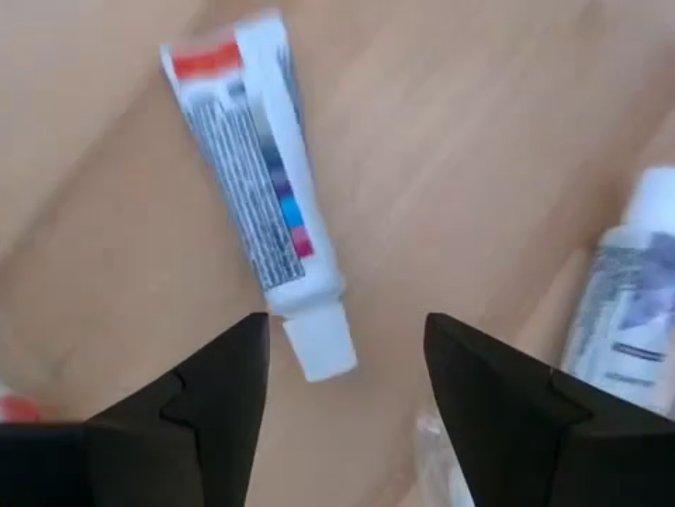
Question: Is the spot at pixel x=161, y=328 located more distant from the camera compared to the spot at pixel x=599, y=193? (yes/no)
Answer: No

